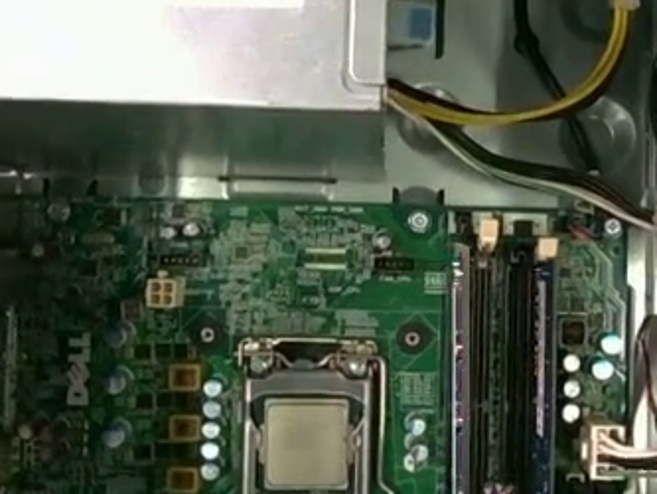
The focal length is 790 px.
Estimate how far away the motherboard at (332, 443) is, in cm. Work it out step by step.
True size ≈ 20.6 cm
Edge pixels: (4, 435), (574, 449)
Apparent size = √((574 - 4)² + (449 - 435)²) = 570 px
Distance = focal length · true size / apparent size = 790 · 20.6 / 570 = 28.6 cm
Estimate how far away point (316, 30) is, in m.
0.150
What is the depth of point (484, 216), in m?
0.290
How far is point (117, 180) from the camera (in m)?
0.294
